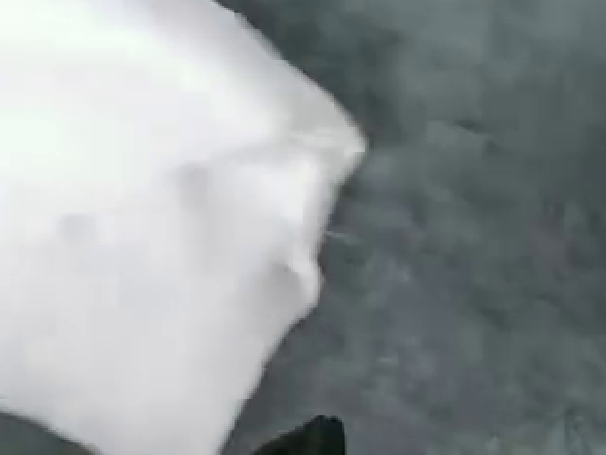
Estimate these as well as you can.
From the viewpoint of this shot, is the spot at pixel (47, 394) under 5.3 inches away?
no
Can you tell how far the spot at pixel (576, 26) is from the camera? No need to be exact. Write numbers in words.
nine inches
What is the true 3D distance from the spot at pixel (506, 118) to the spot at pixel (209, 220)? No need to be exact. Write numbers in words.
three inches
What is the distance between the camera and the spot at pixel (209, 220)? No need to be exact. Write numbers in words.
nine inches
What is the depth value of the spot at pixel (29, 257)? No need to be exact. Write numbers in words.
nine inches
